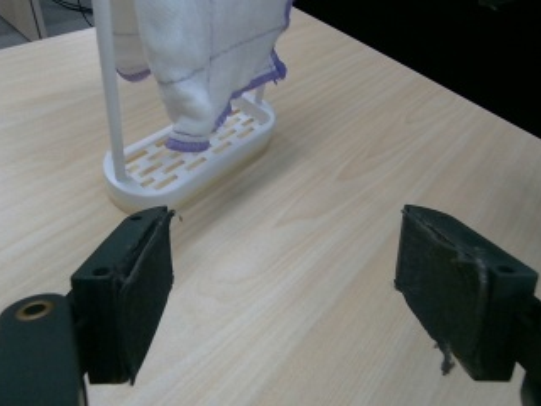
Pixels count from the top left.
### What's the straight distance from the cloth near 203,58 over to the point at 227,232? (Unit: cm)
13.1 cm

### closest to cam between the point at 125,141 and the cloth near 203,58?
the cloth near 203,58

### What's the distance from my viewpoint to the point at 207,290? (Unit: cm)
24.2 cm

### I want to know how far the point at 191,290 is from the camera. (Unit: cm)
24.0 cm

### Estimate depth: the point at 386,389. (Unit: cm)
22.5 cm

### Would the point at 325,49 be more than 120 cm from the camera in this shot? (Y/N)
N

